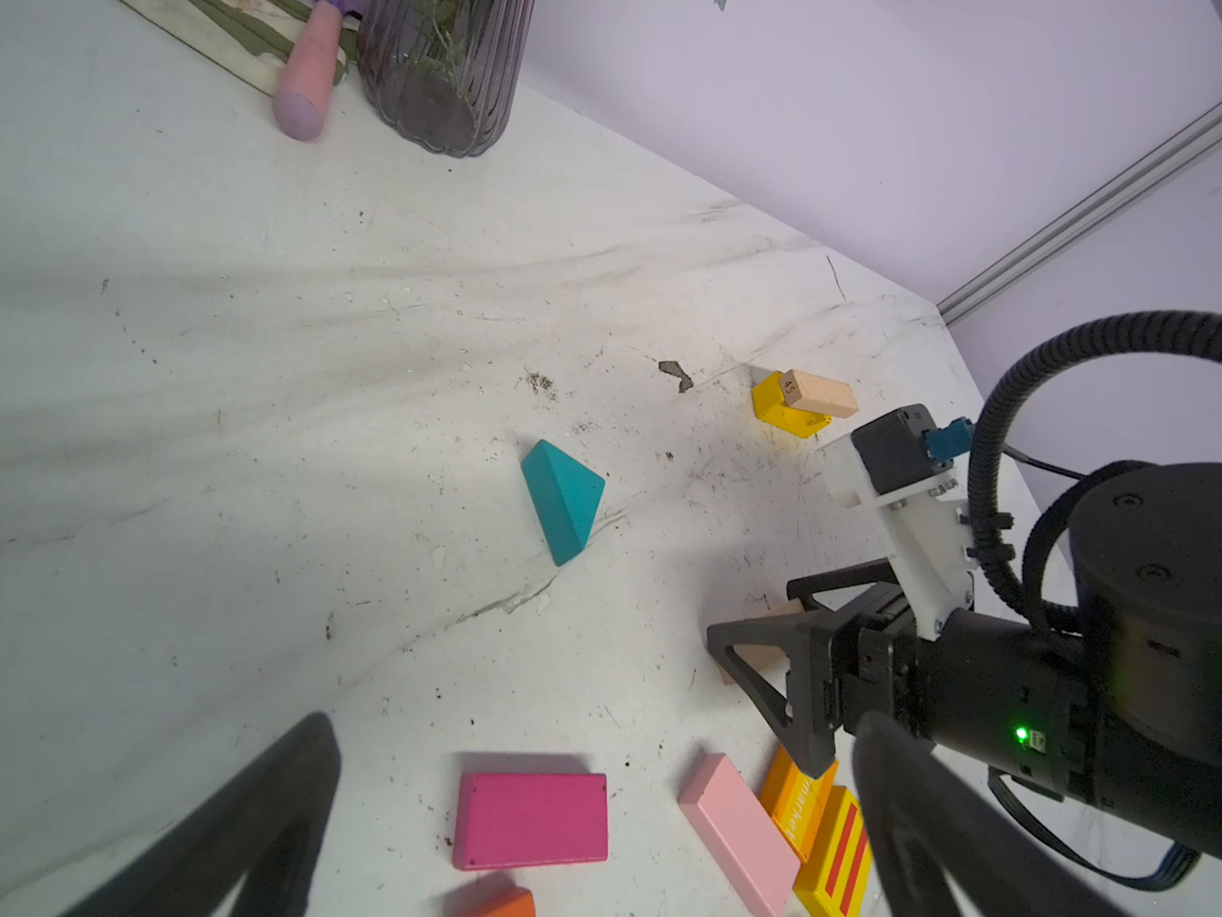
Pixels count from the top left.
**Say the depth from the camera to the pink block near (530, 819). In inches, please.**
8.0 inches

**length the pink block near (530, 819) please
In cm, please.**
6.2 centimeters

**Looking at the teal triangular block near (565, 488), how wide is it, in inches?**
1.5 inches

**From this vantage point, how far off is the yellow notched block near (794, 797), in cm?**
26.7 centimeters

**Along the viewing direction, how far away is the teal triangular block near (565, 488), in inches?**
10.3 inches

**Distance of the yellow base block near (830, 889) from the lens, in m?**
0.253 meters

